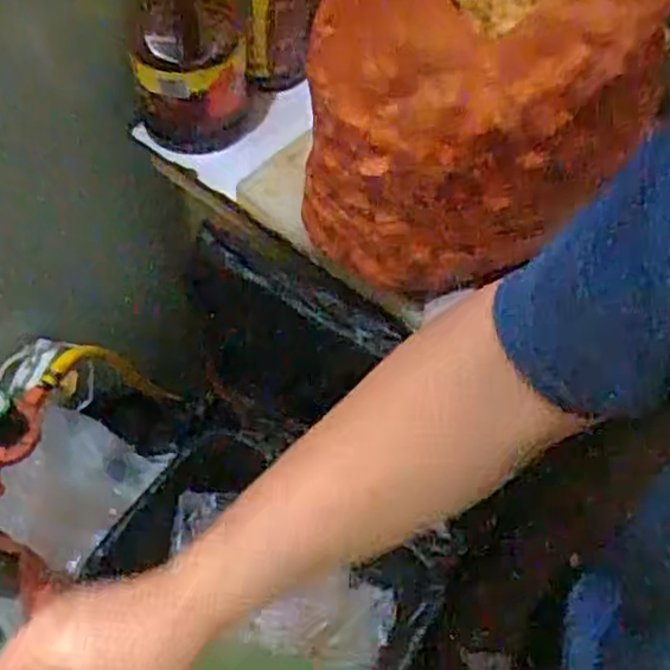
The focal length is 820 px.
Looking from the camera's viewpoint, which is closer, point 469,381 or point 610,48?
point 469,381

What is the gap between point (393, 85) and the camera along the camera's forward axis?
0.59 meters

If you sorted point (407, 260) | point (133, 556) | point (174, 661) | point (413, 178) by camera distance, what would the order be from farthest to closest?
point (133, 556) > point (407, 260) > point (413, 178) > point (174, 661)

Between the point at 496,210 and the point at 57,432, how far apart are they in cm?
61.9

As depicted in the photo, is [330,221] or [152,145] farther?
[152,145]

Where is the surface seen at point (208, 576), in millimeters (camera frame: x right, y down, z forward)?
(-62, 118, 399)

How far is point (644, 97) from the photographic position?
0.64 m

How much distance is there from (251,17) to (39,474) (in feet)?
1.84

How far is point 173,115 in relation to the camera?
2.616 feet

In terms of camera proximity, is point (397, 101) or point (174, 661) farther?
point (397, 101)

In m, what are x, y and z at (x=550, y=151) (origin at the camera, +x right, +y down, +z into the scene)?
(0.157, -0.134, 0.599)

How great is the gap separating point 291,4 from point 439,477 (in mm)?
516

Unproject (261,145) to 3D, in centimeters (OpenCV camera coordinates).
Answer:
(-7.9, -20.3, 86.4)

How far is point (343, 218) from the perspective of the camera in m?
0.67

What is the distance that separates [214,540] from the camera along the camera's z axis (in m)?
0.41

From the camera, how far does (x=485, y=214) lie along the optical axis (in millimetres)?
633

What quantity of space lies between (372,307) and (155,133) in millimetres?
297

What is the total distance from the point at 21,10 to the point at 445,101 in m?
0.38

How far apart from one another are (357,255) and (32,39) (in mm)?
342

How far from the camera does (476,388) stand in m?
0.41

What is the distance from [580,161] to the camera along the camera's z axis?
2.022 feet

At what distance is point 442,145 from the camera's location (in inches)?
22.86

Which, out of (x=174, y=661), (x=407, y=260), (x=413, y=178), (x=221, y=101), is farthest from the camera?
(x=221, y=101)
